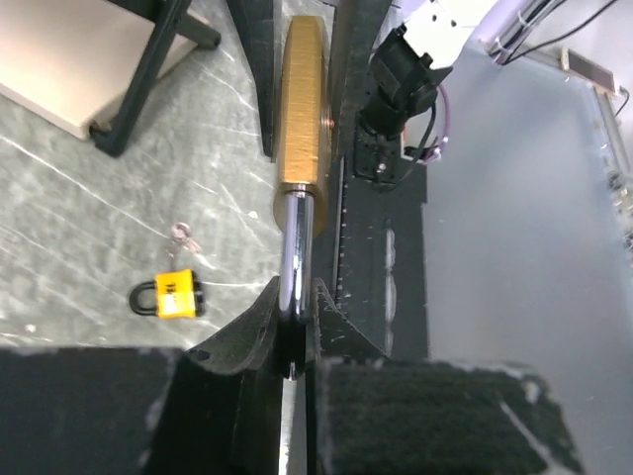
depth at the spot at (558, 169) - 66 centimeters
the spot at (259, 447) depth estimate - 7 centimeters
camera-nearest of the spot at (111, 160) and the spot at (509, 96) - The spot at (111, 160)
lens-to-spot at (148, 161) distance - 45 centimeters
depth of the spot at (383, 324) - 45 centimeters
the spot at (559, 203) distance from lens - 63 centimeters
